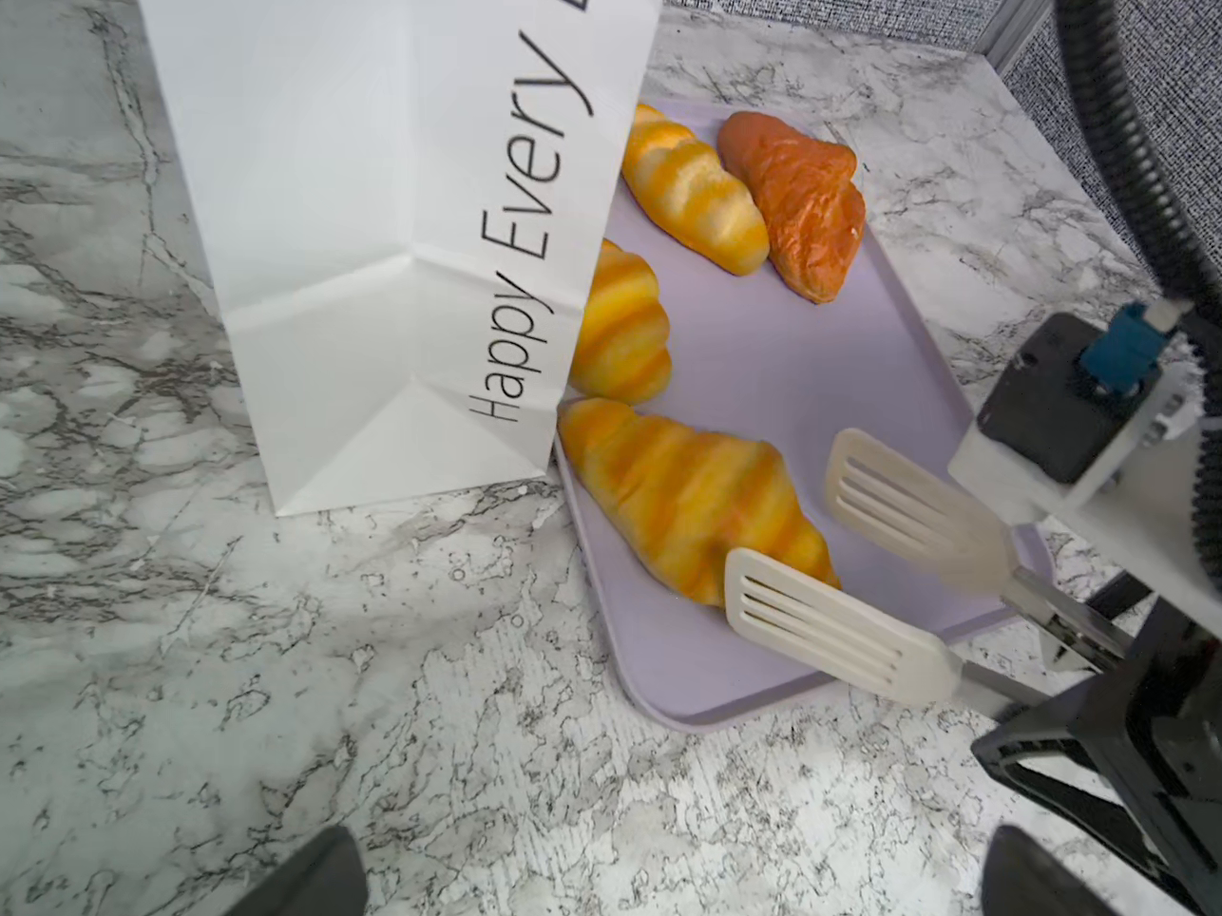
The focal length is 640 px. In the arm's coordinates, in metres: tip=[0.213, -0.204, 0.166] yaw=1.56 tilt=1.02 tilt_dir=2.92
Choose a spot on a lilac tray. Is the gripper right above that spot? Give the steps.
Lilac tray: pixel (803, 349)
Where the gripper would land: (514, 881)
Offset right in the picture ≈ 0.144 m
Offset up in the picture ≈ 0.266 m
Picture right, in the arm's axes = (cos(yaw), sin(yaw)) = (cos(1.56), sin(1.56)) = (0.011, 1.000)
Picture up, in the arm's axes = (-sin(yaw), cos(yaw)) = (-1.000, 0.011)
Move = offset right × picture right + offset up × picture up = 0.144 × (0.011, 1.000) + 0.266 × (-1.000, 0.011) = (-0.264, 0.147) m
New position = tip + move = (0.213, -0.204) + (-0.264, 0.147) = (-0.051, -0.057) m
Distance to move = √((-0.264)² + 0.147²) = 0.302 m
Lined up (within 0.02 m)? 0.302 ≥ 0.02, so no
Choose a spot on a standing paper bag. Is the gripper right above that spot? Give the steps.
Standing paper bag: pixel (361, 211)
Where the gripper would land: (514, 881)
Offset right in the picture ≈ -0.071 m
Offset up in the picture ≈ 0.137 m
Picture right, in the arm's axes = (cos(yaw), sin(yaw)) = (cos(1.56), sin(1.56)) = (0.011, 1.000)
Picture up, in the arm's axes = (-sin(yaw), cos(yaw)) = (-1.000, 0.011)
Move = offset right × picture right + offset up × picture up = -0.071 × (0.011, 1.000) + 0.137 × (-1.000, 0.011) = (-0.138, -0.069) m
New position = tip + move = (0.213, -0.204) + (-0.138, -0.069) = (0.075, -0.273) m
Distance to move = √((-0.138)² + (-0.069)²) = 0.154 m
Lined up (within 0.02 m)? 0.154 ≥ 0.02, so no
